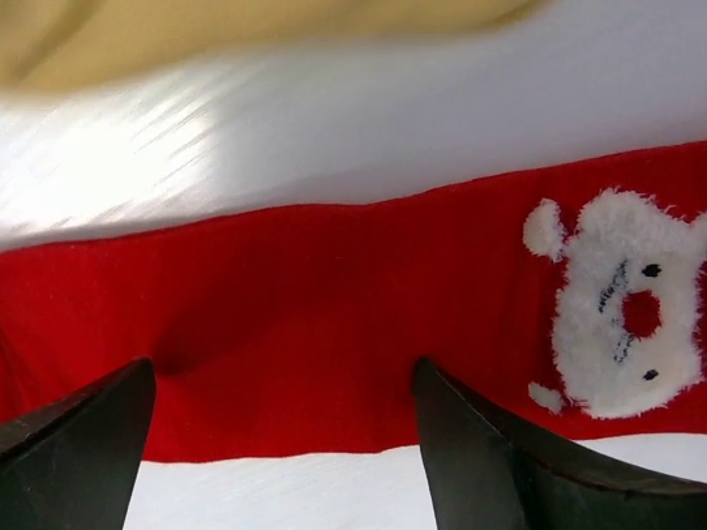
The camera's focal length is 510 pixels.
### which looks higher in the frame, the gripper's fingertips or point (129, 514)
the gripper's fingertips

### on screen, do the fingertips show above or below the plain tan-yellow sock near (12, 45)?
below

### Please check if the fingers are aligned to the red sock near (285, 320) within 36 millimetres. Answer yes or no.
yes

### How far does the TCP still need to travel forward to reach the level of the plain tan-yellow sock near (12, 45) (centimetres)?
about 3.2 centimetres

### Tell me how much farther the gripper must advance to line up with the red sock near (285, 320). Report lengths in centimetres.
about 0.8 centimetres

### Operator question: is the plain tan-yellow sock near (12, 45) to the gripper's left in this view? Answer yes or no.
yes

